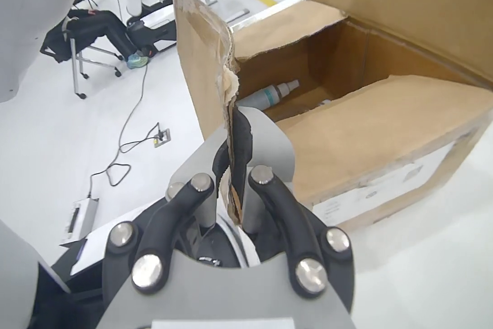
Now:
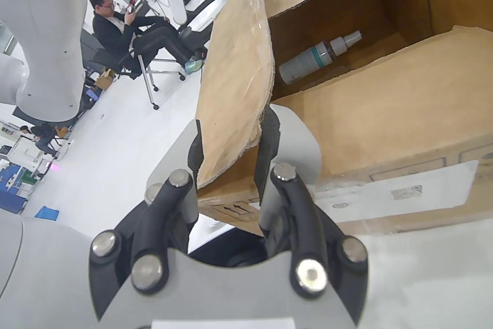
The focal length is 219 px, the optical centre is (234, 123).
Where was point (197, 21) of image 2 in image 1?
[151, 18]
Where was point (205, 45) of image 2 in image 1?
[155, 44]
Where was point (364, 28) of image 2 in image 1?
[300, 79]
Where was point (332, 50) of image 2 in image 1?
[279, 92]
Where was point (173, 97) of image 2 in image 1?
[107, 89]
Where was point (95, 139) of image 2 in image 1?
out of view
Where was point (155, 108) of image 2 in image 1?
[82, 97]
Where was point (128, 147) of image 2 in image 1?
[40, 135]
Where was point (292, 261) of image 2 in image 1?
on the gripper
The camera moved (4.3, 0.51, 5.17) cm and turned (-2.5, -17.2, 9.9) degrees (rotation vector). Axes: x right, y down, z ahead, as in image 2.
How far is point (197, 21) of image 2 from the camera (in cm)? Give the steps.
Same point in image 1: (151, 18)
Lens distortion: small
Without the rotation = (151, 18) rotated by (2.5, 17.2, -9.9) degrees = (203, 24)
Disparity in x = 203 - 197 = 6 px, too small to triangulate
Depth ≈ 215.1 cm
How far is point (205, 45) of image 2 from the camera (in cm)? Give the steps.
Same point in image 1: (155, 44)
Lens distortion: small
Without the rotation = (155, 44) rotated by (2.5, 17.2, -9.9) degrees = (211, 47)
Disparity in x = 211 - 205 = 6 px, too small to triangulate
Depth ≈ 221.4 cm
